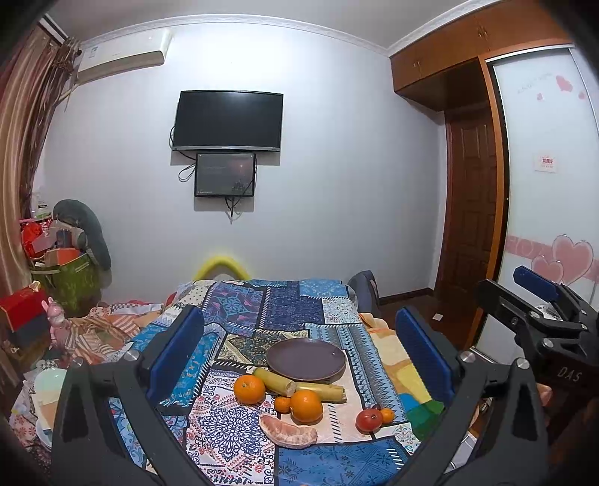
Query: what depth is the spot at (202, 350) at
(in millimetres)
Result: around 482 mm
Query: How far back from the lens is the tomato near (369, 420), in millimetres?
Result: around 294 mm
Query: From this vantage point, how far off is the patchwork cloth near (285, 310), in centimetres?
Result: around 76.2 cm
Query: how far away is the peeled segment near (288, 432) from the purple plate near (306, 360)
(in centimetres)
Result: around 24.2 cm
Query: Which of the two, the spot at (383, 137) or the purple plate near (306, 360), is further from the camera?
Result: the spot at (383, 137)
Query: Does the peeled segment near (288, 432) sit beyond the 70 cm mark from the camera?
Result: nope
